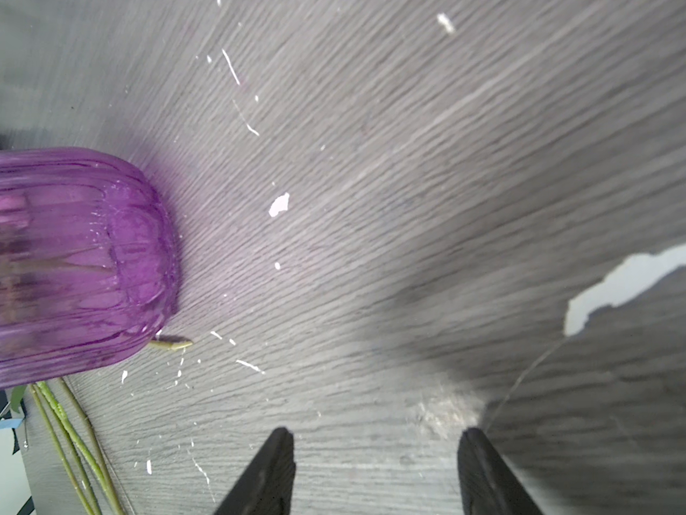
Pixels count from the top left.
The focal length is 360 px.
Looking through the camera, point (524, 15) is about 75mm away.
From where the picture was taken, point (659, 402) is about 70mm away.
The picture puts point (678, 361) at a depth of 67mm.
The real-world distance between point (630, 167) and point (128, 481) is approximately 373mm.
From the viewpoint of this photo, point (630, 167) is 67mm away.
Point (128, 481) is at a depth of 308mm.
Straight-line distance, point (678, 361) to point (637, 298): 13mm.
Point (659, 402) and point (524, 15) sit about 84mm from each other.
